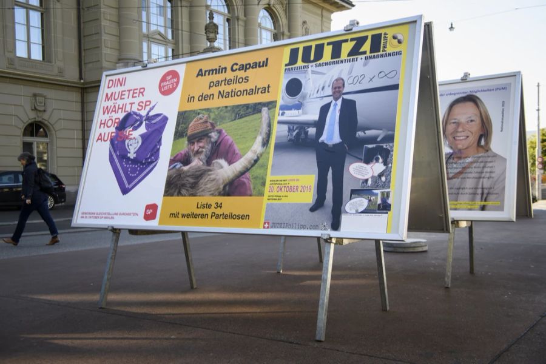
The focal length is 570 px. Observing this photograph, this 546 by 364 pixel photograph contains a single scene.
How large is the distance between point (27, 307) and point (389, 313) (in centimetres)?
353

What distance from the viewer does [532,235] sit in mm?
12070

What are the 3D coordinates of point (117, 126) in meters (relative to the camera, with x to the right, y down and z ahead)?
(-1.61, -0.58, 5.93)

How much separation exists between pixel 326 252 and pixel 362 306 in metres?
1.45

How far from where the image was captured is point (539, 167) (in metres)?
34.6

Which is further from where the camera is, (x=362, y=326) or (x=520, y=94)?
(x=520, y=94)

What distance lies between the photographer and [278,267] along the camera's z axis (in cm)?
752

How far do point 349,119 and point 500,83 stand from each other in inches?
151

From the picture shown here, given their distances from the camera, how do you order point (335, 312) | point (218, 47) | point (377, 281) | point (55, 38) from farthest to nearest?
point (218, 47) → point (55, 38) → point (377, 281) → point (335, 312)

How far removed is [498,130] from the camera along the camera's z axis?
23.4ft

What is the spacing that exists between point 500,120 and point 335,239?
3.97m

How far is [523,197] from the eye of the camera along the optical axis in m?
7.78

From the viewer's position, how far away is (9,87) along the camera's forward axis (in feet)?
83.4

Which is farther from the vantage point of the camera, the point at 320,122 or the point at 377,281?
the point at 377,281

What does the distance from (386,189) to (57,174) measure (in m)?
25.8

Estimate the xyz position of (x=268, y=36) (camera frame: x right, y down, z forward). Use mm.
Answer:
(-303, -9713, 37969)

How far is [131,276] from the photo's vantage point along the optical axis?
7477mm

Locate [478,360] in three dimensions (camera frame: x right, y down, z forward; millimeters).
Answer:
(1381, 1198, 3836)

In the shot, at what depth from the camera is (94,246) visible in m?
11.2

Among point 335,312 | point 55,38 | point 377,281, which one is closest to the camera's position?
point 335,312

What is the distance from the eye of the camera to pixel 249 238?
11805 mm

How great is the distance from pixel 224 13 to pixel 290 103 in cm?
3169

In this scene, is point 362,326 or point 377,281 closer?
point 362,326
